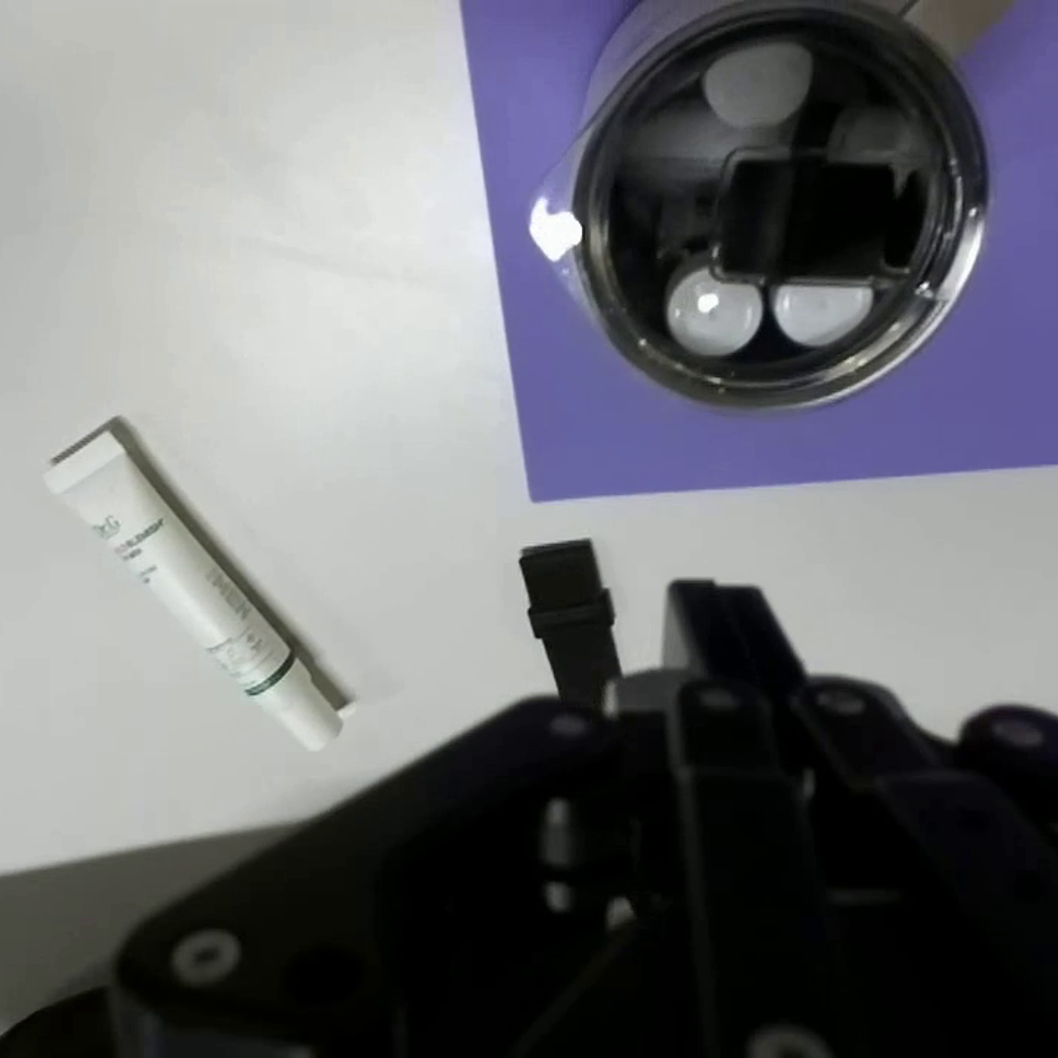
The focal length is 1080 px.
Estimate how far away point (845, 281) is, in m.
0.230
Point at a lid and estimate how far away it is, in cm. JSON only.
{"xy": [660, 331], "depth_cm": 23.8}
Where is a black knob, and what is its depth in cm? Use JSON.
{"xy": [813, 219], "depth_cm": 22.3}
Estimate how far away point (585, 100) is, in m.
0.299
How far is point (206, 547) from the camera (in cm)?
39.1
